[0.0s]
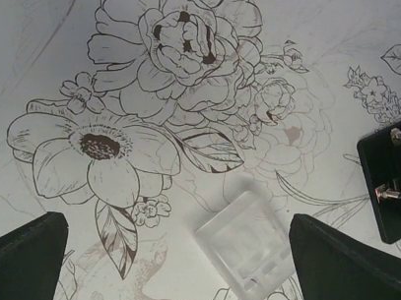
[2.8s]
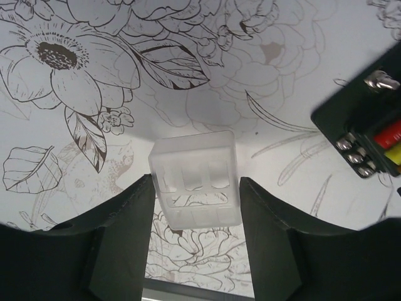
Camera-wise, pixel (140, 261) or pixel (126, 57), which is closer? Pixel (140, 261)
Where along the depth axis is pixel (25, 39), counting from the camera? 14.3 cm
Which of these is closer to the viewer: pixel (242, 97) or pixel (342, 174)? Pixel (242, 97)
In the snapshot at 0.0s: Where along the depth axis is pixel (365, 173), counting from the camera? 28.9 cm
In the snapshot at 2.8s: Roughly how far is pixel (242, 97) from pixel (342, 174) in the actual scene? 10.0 cm
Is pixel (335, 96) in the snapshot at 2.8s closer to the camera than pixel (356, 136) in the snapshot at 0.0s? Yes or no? Yes
